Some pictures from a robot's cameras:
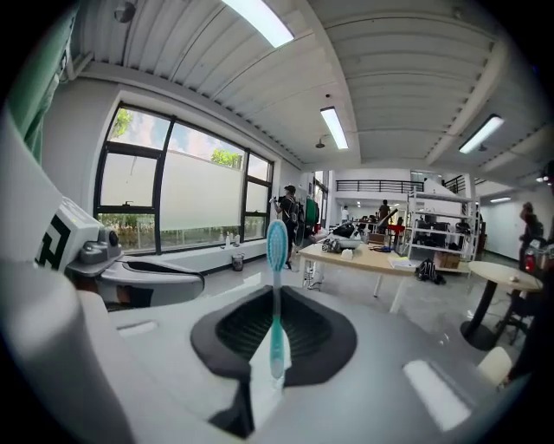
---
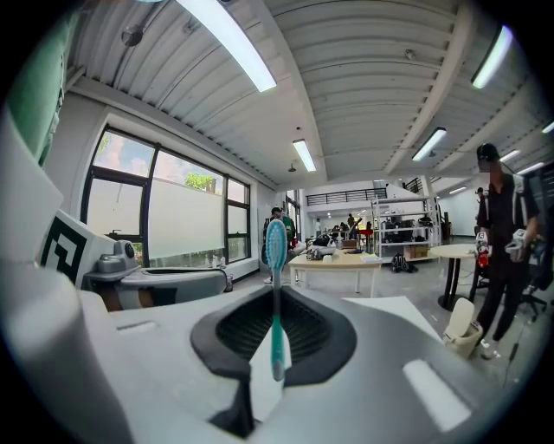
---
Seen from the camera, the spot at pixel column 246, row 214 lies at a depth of 3.75 metres.
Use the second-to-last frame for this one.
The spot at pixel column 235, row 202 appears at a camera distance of 2.75 metres.
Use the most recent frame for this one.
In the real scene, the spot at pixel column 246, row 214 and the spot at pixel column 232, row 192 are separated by 0.77 metres, point to point.
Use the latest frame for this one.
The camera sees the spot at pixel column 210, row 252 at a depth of 2.58 metres.
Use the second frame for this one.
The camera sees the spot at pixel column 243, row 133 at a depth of 2.03 metres.
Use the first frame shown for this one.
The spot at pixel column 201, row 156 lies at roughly 2.02 metres from the camera.
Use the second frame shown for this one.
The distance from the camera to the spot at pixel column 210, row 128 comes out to 1.78 metres.
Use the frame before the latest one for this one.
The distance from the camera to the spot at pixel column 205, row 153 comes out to 2.06 metres.
